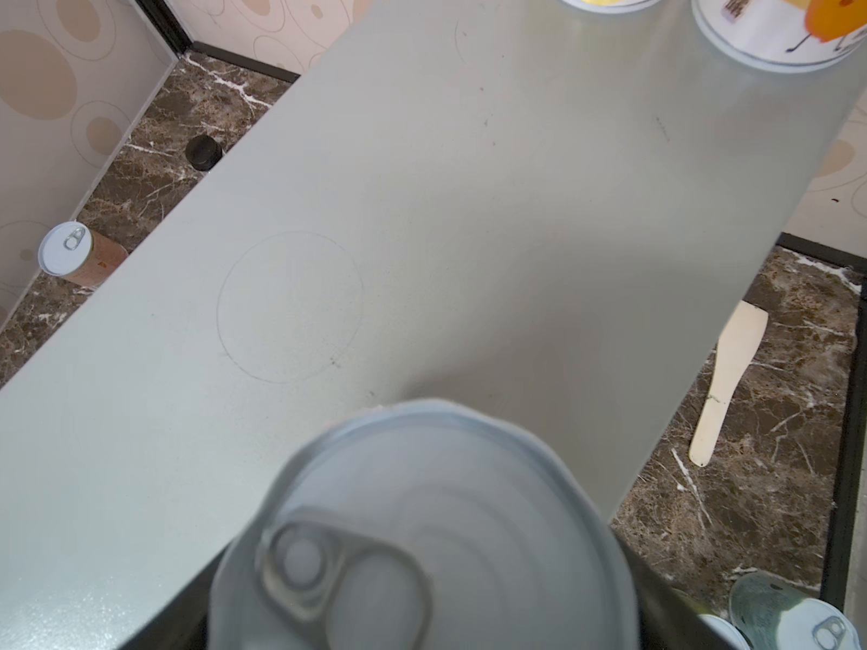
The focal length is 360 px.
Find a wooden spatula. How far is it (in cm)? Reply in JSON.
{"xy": [744, 330], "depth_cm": 47.8}
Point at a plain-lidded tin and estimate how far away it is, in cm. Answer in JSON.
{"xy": [79, 255], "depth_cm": 49.6}
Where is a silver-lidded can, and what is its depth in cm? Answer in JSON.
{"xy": [784, 619], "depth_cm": 35.0}
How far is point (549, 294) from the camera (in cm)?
14.2
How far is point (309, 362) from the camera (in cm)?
14.3
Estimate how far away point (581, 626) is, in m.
0.067
